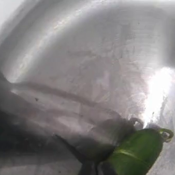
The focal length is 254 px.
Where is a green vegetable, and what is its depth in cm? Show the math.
Pixel: (136, 153)
Edges: (125, 139), (154, 163)
Apparent size = sqrt((154 - 125)^2 + (163 - 139)^2) = 38 px
Real size ≈ 2.5 cm
Depth = focal length * real size / apparent size = 254 * 2.5 / 38 = 16.7 cm
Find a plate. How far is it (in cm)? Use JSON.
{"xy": [84, 62], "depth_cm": 14.9}
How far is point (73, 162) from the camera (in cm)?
15.7
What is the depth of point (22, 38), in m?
0.126
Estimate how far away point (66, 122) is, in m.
0.149
